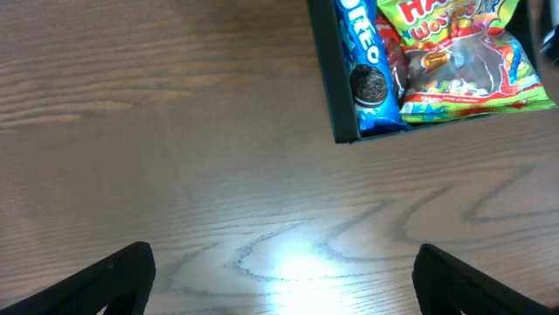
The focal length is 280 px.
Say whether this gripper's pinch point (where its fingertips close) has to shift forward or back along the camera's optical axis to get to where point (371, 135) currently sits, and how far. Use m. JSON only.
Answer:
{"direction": "forward", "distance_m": 0.188}

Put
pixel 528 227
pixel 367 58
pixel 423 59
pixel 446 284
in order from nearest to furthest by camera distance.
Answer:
pixel 446 284, pixel 367 58, pixel 423 59, pixel 528 227

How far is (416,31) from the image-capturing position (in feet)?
0.889

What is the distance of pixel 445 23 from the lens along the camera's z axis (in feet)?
0.869

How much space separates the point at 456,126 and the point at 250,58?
10.66 inches

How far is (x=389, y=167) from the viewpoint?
35.3 centimetres

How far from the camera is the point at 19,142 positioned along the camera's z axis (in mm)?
326

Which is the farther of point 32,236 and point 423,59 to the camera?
point 32,236

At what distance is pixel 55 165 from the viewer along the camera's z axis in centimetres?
33.0

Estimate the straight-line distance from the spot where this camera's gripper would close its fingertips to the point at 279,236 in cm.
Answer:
26.1

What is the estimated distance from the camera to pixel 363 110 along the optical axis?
0.272 meters

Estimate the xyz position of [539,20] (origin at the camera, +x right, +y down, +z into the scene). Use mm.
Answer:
(325, -173, 356)

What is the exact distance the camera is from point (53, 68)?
1.069ft

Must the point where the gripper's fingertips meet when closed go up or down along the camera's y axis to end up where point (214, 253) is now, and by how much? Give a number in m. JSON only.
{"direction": "down", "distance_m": 0.082}

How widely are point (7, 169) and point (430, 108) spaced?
0.474 m

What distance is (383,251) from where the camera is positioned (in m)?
0.357

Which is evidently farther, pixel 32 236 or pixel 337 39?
pixel 32 236

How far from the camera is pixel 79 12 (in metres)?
0.325

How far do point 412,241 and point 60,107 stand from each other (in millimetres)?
456

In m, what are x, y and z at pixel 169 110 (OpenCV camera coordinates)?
(-0.133, -0.056, 0.335)

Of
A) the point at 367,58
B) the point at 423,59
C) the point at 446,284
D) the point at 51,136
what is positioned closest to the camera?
the point at 446,284

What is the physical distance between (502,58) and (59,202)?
49.0 cm

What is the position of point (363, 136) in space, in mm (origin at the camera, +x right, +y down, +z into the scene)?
(82, -22, 285)

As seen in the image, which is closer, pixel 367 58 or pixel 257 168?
pixel 367 58

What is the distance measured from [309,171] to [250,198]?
79 millimetres

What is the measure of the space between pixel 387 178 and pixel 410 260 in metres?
0.109

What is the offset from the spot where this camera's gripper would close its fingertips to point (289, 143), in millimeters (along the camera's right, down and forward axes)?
(10, -52, 250)
